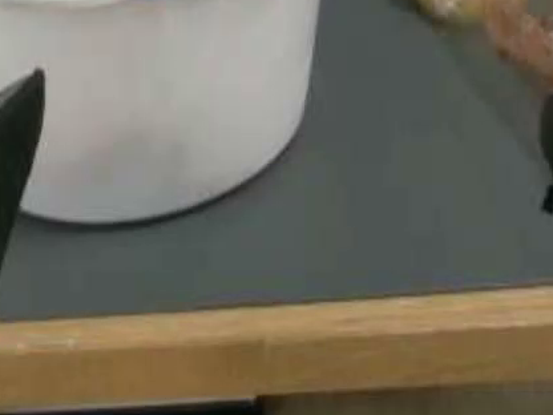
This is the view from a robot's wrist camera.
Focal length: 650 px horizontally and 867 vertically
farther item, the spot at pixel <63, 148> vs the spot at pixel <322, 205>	The spot at pixel <322, 205>
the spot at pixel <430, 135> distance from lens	13.6 in
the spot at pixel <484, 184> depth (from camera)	12.3 in
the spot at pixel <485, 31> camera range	16.6 in
